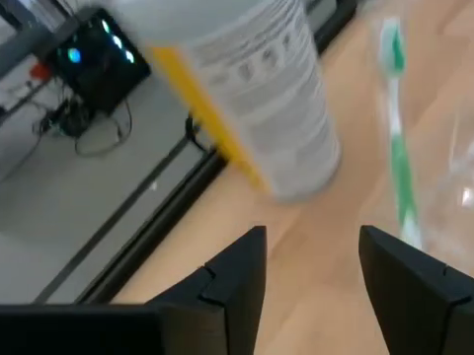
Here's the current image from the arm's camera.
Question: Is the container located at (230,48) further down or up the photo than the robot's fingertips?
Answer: Up

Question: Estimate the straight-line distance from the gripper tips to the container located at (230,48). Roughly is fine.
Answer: 116 millimetres

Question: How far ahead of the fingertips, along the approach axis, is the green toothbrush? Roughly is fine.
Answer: 88 millimetres

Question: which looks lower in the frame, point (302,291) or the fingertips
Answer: Point (302,291)

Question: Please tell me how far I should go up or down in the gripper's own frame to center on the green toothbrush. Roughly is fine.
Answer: Up: 66 millimetres

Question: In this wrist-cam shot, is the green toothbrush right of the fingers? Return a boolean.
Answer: True

